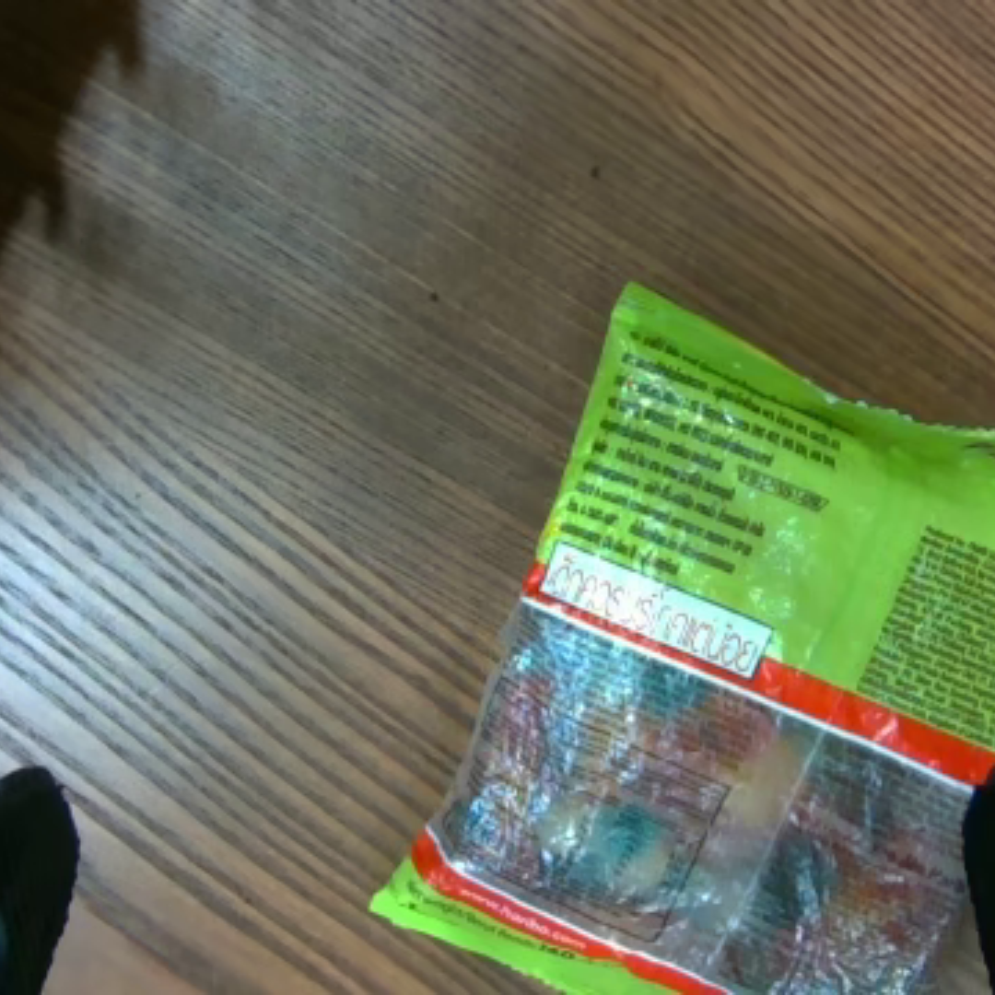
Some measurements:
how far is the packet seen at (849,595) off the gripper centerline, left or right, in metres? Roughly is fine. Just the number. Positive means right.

+0.07

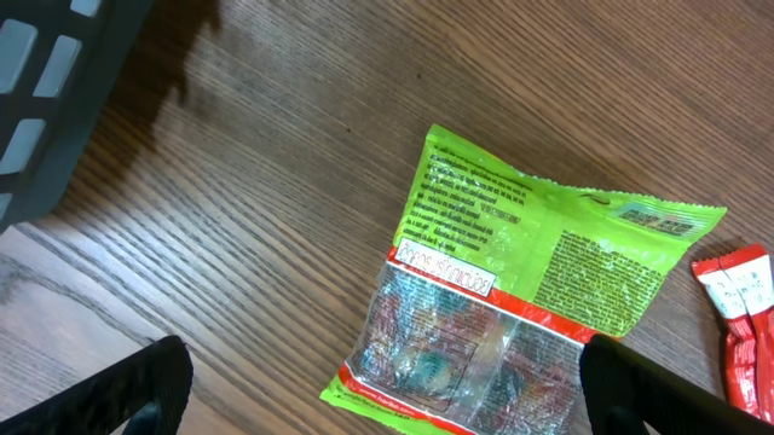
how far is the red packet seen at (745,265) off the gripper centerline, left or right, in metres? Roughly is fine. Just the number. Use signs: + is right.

+0.19

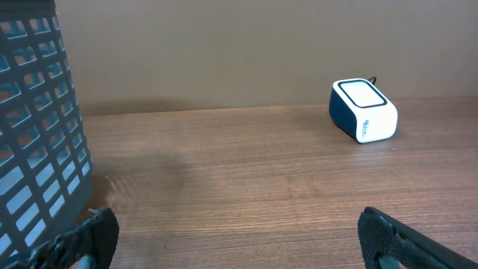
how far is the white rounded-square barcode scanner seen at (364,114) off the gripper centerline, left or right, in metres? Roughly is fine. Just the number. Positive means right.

+0.22

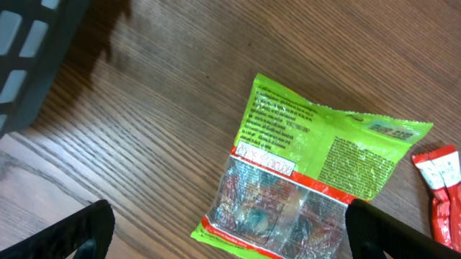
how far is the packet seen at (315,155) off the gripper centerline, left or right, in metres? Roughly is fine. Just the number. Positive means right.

+0.07

